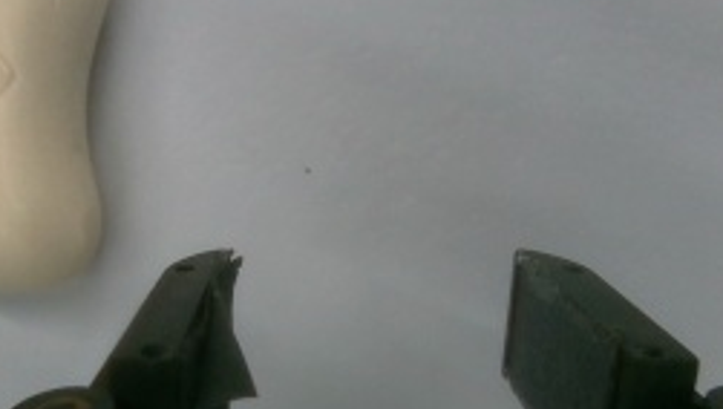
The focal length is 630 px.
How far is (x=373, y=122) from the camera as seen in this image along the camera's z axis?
6.22 inches

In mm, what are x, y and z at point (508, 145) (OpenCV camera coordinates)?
(35, -14, 155)

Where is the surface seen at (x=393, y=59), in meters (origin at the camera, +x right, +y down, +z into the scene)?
(0.007, -0.035, 0.158)

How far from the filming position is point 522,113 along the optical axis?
0.155 m

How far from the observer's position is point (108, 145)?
0.534 feet

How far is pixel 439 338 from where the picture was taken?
155 millimetres

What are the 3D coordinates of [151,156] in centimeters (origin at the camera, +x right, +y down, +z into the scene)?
(-5.5, -1.2, 16.2)

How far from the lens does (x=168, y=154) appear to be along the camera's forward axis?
0.161 meters

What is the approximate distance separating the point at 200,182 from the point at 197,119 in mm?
16

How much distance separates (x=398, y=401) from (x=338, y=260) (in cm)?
3.9

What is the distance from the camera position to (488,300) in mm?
154

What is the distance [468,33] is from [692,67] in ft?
0.169

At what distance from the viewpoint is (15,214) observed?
0.135 m

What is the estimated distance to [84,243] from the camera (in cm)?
14.3

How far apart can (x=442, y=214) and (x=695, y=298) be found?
62mm

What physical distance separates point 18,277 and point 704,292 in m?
0.159

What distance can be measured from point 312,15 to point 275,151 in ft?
0.115

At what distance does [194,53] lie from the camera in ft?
0.531
